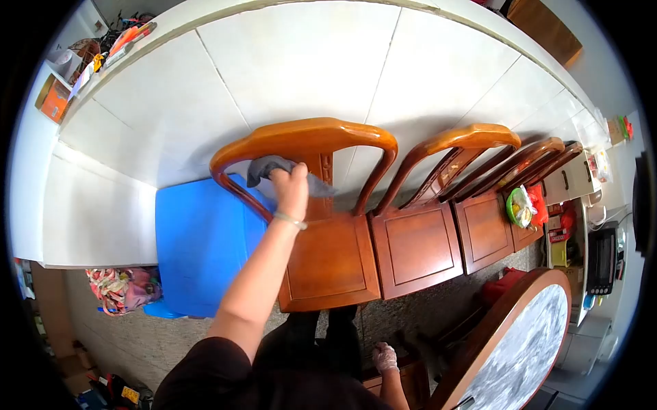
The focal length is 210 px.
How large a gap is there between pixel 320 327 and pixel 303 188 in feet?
3.743

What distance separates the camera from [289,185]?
33.1 cm

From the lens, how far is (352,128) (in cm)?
33.2

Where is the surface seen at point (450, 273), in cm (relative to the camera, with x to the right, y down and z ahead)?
(55.5, 31.8, 82.1)

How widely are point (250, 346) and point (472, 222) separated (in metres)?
1.046

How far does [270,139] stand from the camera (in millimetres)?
323

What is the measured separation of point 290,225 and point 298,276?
0.539 meters

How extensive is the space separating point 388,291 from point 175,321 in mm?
1670

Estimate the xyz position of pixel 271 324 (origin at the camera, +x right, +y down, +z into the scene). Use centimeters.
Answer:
(-38.4, 77.5, 117.0)

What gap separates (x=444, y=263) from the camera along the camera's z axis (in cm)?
82.1

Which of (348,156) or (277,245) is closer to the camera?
(277,245)

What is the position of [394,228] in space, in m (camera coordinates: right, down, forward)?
(0.275, 0.099, 0.861)

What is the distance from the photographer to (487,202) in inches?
35.19

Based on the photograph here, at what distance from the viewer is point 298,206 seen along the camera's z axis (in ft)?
1.092

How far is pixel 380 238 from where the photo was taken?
0.845 meters

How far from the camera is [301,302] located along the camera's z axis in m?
0.788

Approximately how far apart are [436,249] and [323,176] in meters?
0.649

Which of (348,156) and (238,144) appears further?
(348,156)

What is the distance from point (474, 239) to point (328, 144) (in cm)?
91.5

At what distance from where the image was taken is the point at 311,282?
79.0cm
